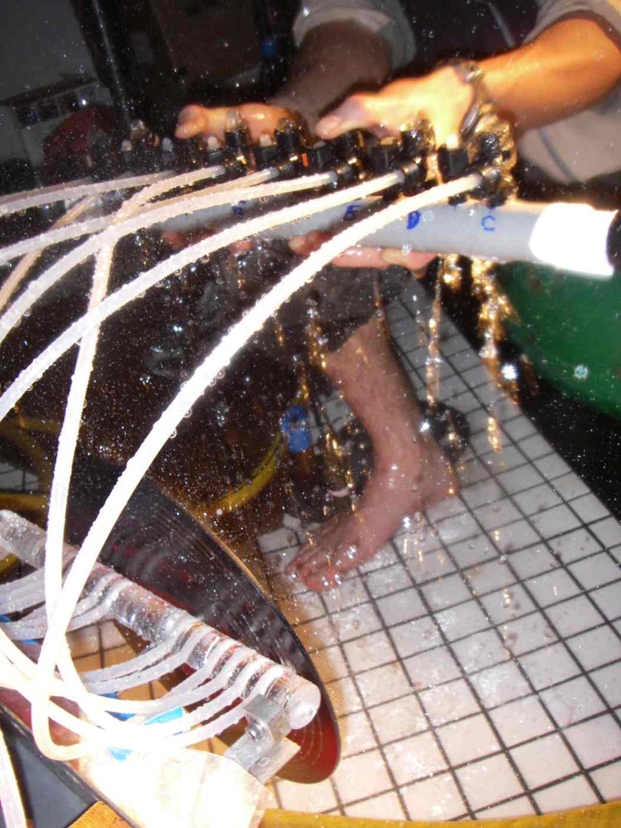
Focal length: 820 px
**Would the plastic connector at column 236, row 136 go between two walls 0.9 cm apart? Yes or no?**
No.

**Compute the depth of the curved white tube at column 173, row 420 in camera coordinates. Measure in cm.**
44.4

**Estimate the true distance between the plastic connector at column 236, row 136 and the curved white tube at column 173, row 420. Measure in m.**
0.359

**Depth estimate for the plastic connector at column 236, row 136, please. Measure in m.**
0.706

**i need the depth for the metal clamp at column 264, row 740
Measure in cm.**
50.5

